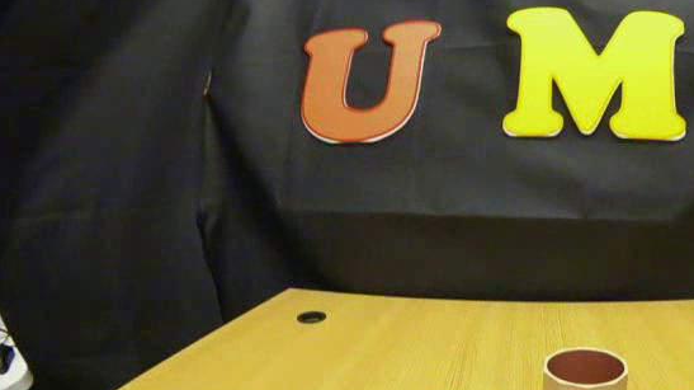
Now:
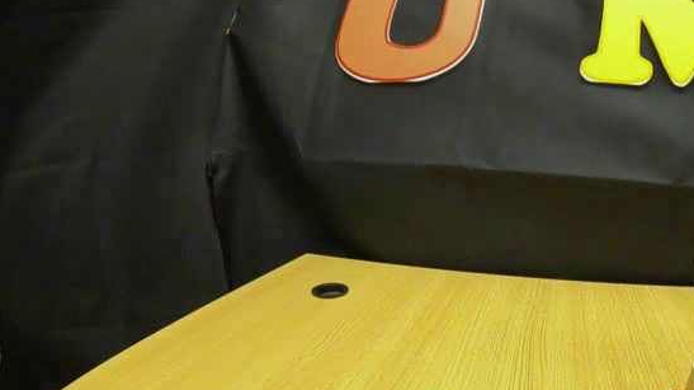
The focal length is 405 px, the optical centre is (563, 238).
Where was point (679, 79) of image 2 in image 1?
[586, 128]
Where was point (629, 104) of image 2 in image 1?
[545, 153]
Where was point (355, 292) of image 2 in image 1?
[332, 318]
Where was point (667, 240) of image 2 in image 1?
[586, 264]
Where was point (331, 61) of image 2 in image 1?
[298, 123]
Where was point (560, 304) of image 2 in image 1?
[493, 320]
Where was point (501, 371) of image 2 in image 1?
[441, 370]
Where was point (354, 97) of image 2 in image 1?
[319, 155]
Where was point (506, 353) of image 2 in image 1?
[446, 358]
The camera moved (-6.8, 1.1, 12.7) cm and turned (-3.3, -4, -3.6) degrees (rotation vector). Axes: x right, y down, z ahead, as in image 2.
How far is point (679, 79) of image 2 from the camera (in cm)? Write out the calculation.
In image 1: (586, 128)
Lens distortion: too large to triangulate
Depth ≈ 53.7 cm
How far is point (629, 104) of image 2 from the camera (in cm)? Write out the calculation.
In image 1: (545, 153)
Lens distortion: too large to triangulate
Depth ≈ 54.7 cm
